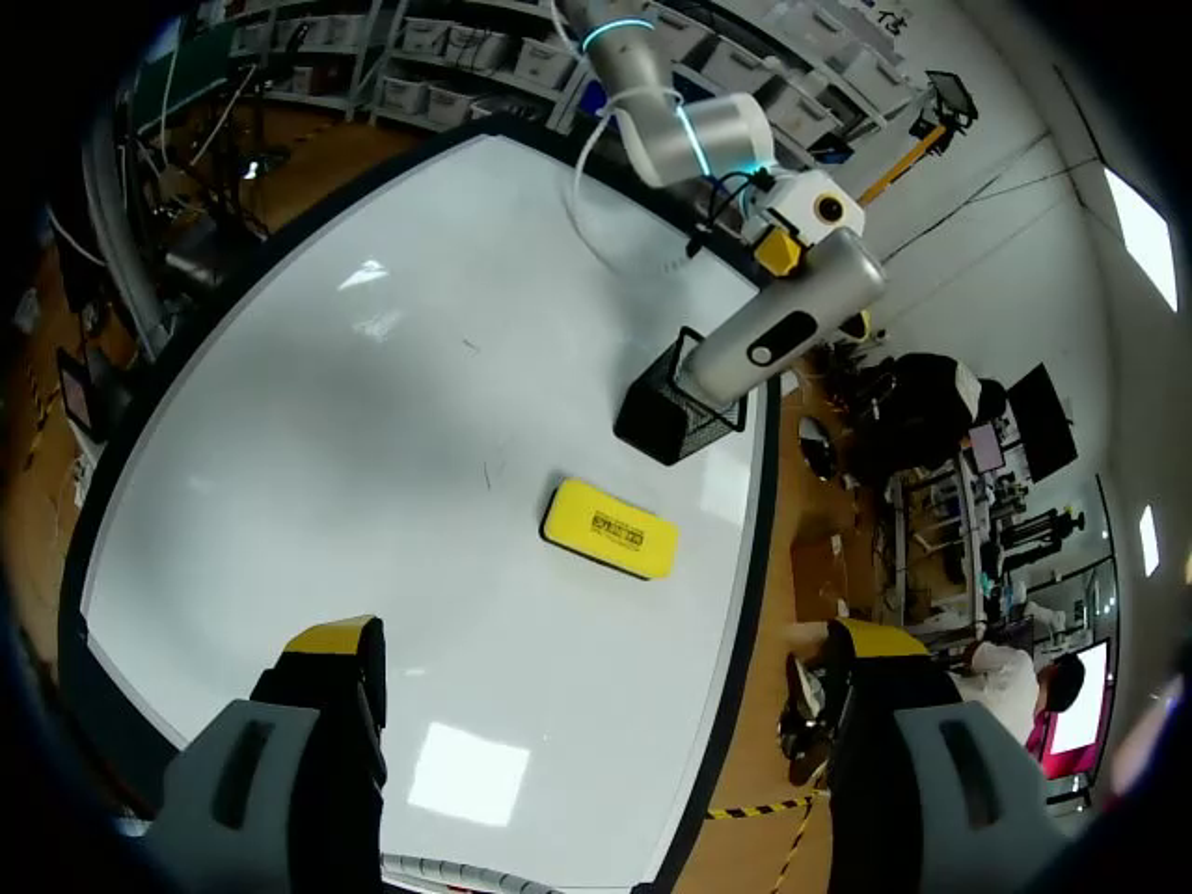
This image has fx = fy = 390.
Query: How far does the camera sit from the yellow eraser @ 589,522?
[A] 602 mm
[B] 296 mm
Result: B
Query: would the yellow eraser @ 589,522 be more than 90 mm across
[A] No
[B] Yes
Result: A
